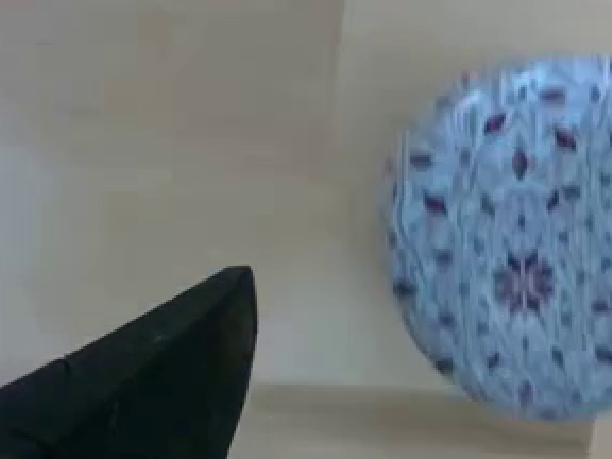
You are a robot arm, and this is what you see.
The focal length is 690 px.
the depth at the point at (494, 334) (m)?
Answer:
It's about 0.114 meters away.
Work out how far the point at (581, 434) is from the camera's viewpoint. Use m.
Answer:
Looks like 0.158 meters.
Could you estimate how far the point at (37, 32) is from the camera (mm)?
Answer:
It's 144 millimeters away.
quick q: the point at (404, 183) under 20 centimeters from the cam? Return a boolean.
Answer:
True
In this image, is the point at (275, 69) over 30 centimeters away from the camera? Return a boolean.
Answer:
False
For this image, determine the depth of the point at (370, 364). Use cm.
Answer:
Close to 15.5 centimeters.
